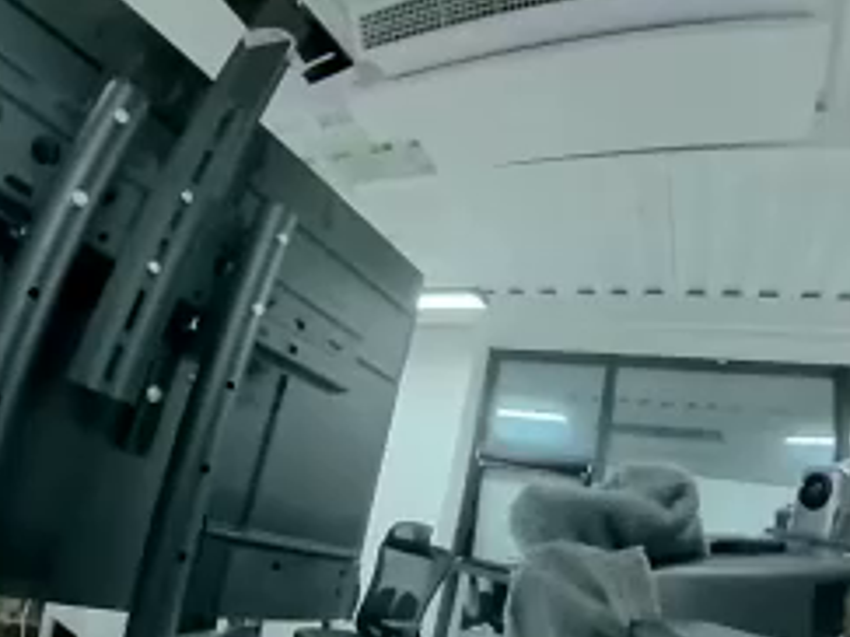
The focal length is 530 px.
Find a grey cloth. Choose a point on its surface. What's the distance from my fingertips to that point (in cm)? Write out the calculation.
Where the fingertips would meet: at (485, 621), depth ≈ 11.0 cm
Grey cloth: at (617, 530), depth ≈ 15.1 cm
Forward = object depth - fingertip depth = 15.1 - 11.0 = 4.1 cm
Right of the fingertips ≈ 4.2 cm
Down from the fingertips ≈ -0.8 cm
Distance = √(forward² + right² + down²) = √(4.1² + 4.2² + (-0.8)²) = 5.9 cm
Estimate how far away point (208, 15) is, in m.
1.822
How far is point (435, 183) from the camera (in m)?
2.832
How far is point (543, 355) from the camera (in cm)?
427.0
